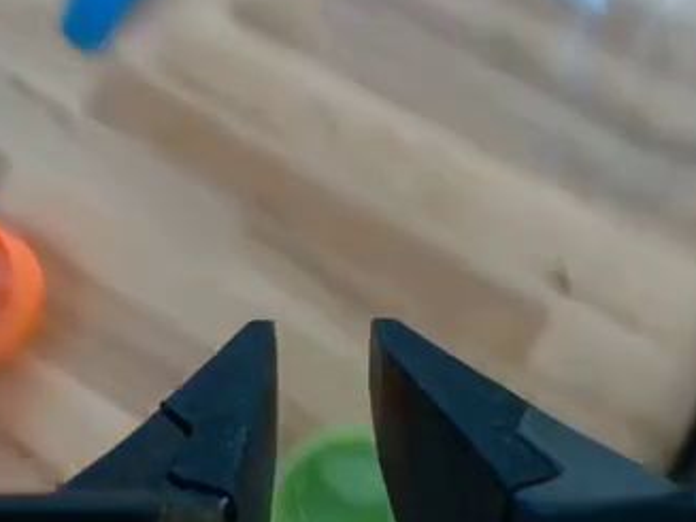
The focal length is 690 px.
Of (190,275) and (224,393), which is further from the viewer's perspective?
(190,275)

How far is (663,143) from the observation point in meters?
0.403

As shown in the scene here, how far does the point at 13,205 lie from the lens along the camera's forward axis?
1.248 feet

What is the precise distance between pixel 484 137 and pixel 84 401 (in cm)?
26.8

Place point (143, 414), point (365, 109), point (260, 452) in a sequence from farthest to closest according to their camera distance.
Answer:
point (365, 109) → point (143, 414) → point (260, 452)

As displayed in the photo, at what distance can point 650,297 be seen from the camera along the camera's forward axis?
394 millimetres

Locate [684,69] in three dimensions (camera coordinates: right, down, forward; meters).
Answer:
(0.188, -0.109, 0.409)

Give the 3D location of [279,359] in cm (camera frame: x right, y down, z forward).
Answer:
(-3.8, 5.3, 38.0)

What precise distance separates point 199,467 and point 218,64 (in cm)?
36.6

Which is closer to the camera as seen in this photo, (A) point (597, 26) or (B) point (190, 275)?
(B) point (190, 275)

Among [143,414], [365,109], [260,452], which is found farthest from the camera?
[365,109]

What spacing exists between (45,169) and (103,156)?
0.114ft

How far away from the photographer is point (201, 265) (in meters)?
0.383

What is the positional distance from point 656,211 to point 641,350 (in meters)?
0.076

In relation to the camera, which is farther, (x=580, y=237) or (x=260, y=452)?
(x=580, y=237)

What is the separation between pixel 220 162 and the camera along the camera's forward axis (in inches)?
15.35

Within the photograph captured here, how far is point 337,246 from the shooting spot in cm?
38.8

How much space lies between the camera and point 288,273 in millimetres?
385

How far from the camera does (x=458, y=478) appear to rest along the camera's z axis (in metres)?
0.073

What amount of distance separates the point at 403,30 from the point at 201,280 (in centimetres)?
18.6

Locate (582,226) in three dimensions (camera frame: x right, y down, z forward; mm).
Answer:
(126, -19, 397)

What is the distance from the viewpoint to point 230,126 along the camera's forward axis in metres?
0.392

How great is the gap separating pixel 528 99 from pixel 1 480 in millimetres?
364
